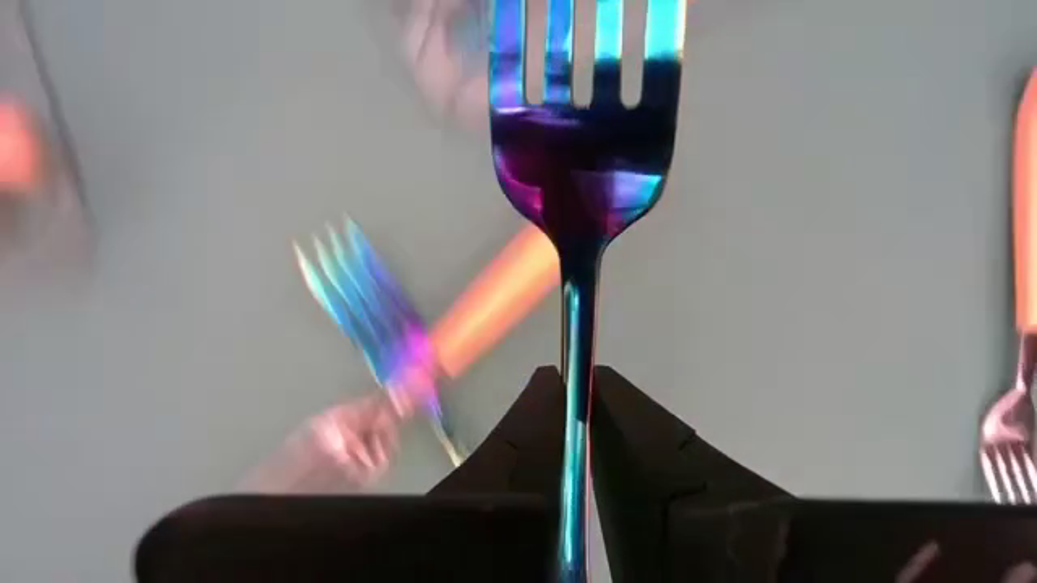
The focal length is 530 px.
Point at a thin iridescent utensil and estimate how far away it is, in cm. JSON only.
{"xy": [354, 289], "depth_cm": 19.1}
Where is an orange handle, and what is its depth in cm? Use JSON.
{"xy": [512, 284], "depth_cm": 18.8}
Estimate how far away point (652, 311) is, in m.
0.203
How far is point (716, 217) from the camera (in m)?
0.205
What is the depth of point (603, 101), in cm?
8.4
